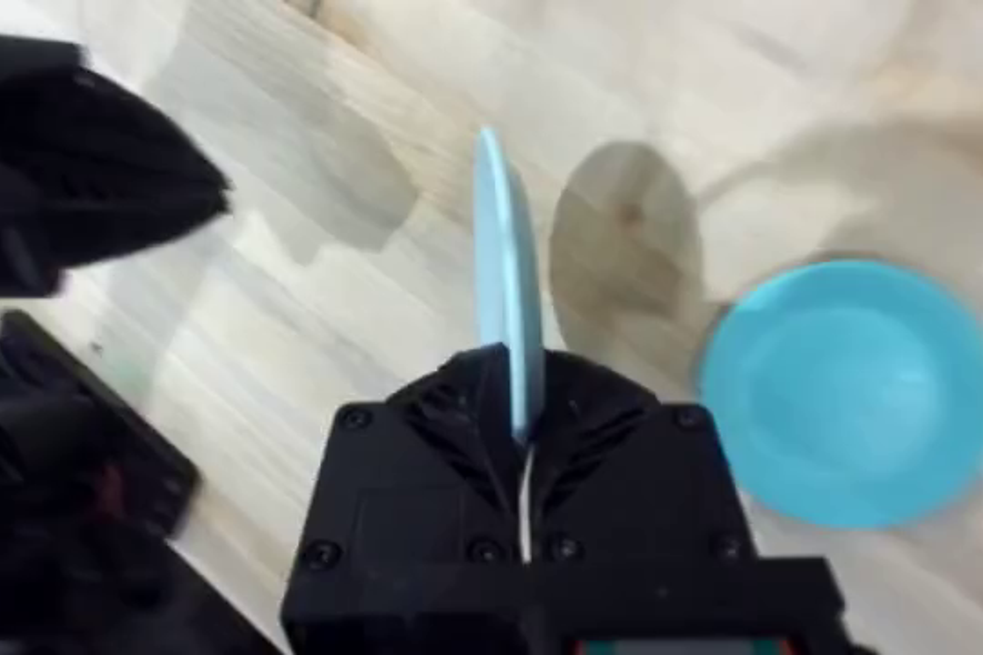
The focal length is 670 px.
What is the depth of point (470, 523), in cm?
11.9
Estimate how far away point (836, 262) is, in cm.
26.6
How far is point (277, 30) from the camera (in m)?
0.35
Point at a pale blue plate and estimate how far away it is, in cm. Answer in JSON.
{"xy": [851, 373], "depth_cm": 27.5}
